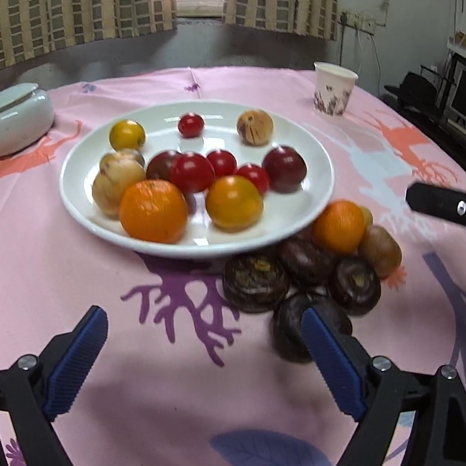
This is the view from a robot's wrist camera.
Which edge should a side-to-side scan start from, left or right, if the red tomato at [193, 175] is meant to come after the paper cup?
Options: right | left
right
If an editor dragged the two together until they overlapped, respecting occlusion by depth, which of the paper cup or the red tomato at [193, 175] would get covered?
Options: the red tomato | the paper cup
the paper cup
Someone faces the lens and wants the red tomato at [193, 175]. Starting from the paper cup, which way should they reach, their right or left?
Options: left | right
right
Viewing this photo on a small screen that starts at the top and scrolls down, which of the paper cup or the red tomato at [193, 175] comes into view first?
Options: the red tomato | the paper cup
the paper cup
